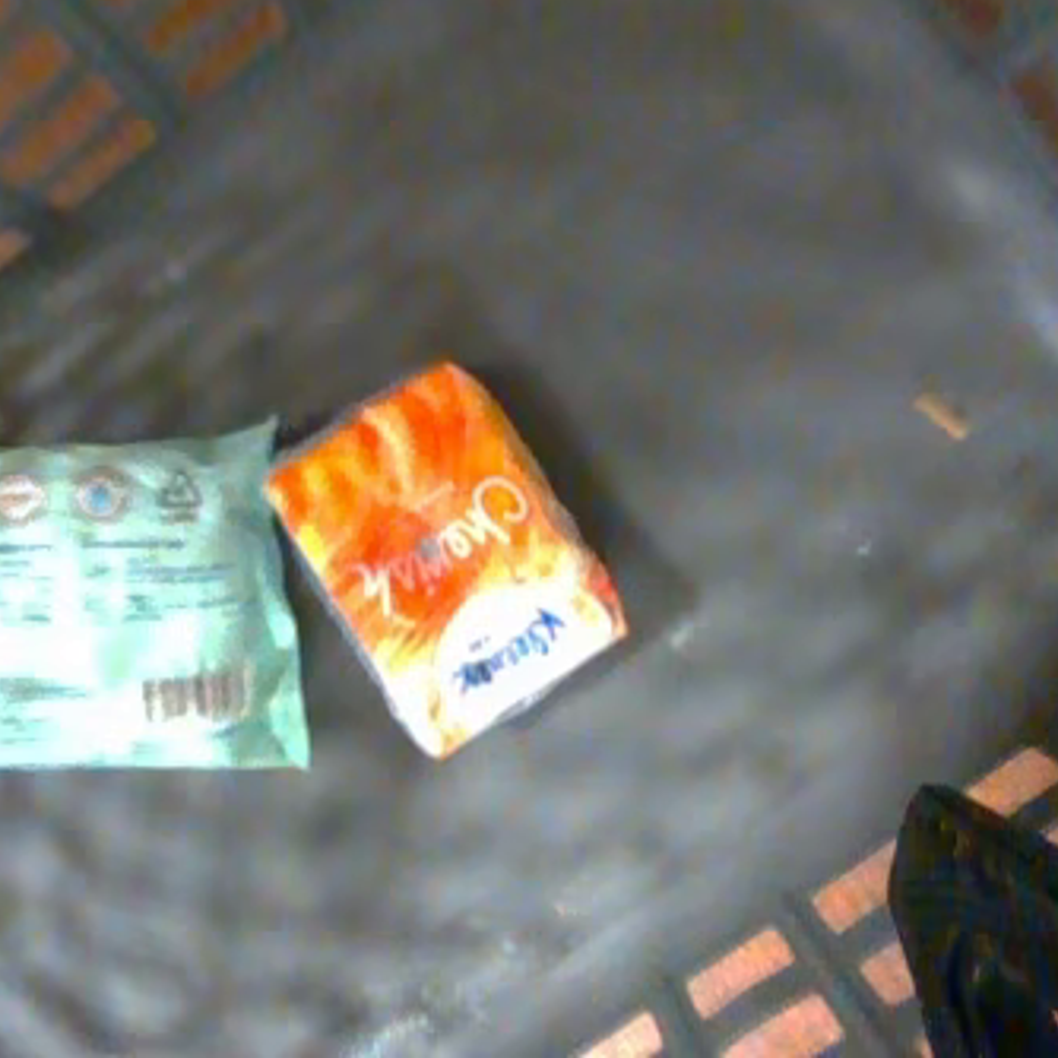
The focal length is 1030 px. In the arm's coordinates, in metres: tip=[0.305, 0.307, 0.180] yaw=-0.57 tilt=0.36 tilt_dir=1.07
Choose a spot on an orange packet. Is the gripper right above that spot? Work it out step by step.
Orange packet: at (457, 568)
Going straight down, the gripper lands at: (403, 587)
Gap right in the image ≈ 0.012 m
Gap up in the image ≈ 0.004 m
Image right, in the arm's axes = (cos(yaw), sin(yaw)) = (cos(-0.57), sin(-0.57)) = (0.842, -0.540)
Image up, in the arm's axes = (-sin(yaw), cos(yaw)) = (0.540, 0.842)
Move = gap right * image right + gap up * image up = 0.012 * (0.842, -0.540) + 0.004 * (0.540, 0.842) = (0.012, -0.003) m
New position = tip + move = (0.305, 0.307) + (0.012, -0.003) = (0.317, 0.304) m
Length of the move = sqrt(0.012^2 + (-0.003)^2) = 0.012 m
Lined up (within 0.02 m)? 0.012 < 0.02, so yes
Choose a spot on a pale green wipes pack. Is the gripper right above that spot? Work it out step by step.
Pale green wipes pack: at (26, 616)
Going straight down, the gripper lands at: (403, 587)
Gap right in the image ≈ -0.082 m
Gap up in the image ≈ -0.007 m
Image right, in the arm's axes = (cos(yaw), sin(yaw)) = (cos(-0.57), sin(-0.57)) = (0.842, -0.540)
Image up, in the arm's axes = (-sin(yaw), cos(yaw)) = (0.540, 0.842)
Move = gap right * image right + gap up * image up = -0.082 * (0.842, -0.540) + (-0.007) * (0.540, 0.842) = (-0.073, 0.038) m
New position = tip + move = (0.305, 0.307) + (-0.073, 0.038) = (0.232, 0.345) m
Length of the move = sqrt((-0.073)^2 + 0.038^2) = 0.082 m
Lined up (within 0.02 m)? 0.082 >= 0.02, so no
